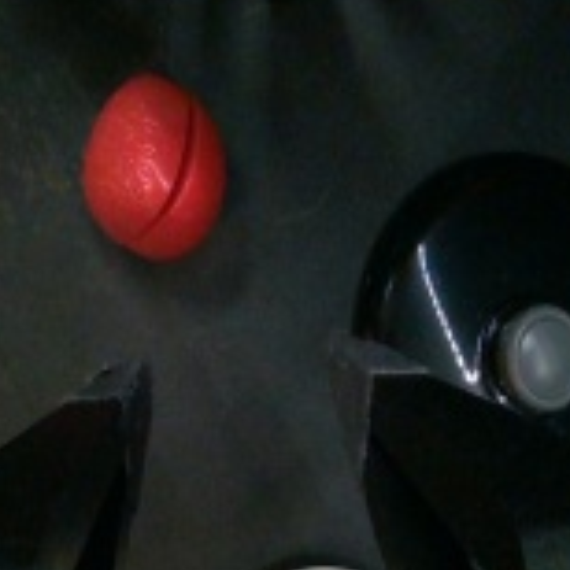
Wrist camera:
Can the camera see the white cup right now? No.
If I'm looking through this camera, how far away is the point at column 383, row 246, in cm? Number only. 23.5
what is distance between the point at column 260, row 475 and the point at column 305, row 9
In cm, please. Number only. 14.2
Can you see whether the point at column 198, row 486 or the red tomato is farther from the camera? point at column 198, row 486
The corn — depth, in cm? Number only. No corn in view.
